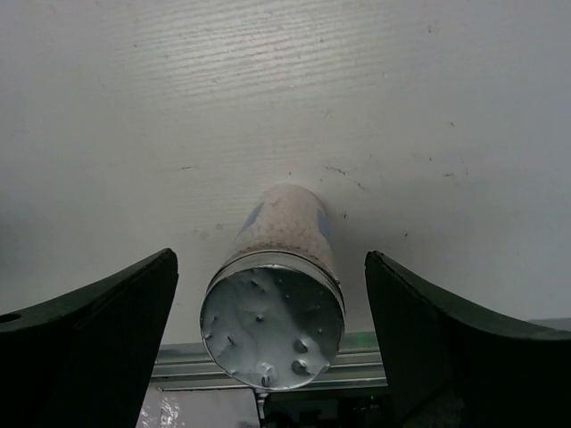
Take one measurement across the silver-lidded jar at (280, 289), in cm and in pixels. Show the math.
True span ≈ 5.3 cm
Edge pixels: (227, 259), (343, 326)
Span in the image = √((343 - 227)² + (326 - 259)²) = 134 px
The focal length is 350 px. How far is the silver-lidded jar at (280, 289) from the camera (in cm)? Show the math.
Distance = focal length · true span / span in the image = 350 · 5.3 / 134 = 13.8 cm
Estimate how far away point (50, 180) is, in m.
0.279
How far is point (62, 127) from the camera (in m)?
0.267
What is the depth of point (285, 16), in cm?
23.8
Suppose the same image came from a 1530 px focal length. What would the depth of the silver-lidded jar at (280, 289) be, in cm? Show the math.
Distance = focal length · true span / span in the image = 1530 · 5.3 / 134 = 60.5 cm
